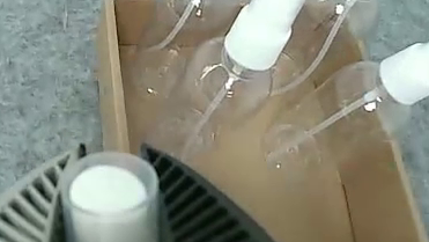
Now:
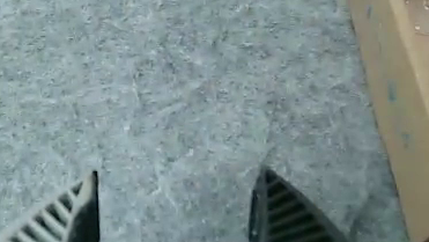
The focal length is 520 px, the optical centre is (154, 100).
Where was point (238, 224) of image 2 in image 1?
out of view
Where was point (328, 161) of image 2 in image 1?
hidden
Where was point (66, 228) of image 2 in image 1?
on the gripper
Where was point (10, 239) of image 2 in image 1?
on the gripper
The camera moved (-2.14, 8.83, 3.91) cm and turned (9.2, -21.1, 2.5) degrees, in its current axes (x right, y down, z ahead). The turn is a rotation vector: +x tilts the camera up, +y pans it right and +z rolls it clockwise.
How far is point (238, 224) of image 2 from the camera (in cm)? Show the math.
In image 1: out of view, so can't triangulate
Estimated depth ≈ 23.3 cm
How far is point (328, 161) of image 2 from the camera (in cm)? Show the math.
In image 1: hidden, so can't triangulate
Estimated depth ≈ 24.9 cm
